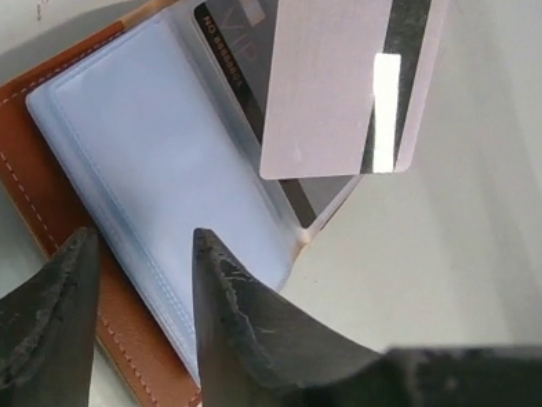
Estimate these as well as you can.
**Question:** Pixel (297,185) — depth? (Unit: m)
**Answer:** 0.213 m

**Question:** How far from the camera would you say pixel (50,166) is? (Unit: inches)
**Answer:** 5.7 in

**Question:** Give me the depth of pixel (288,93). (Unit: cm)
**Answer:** 18.6 cm

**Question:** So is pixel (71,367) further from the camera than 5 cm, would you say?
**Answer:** yes

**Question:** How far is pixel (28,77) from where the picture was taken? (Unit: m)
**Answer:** 0.144 m

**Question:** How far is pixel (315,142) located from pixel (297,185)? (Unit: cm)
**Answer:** 2.1 cm

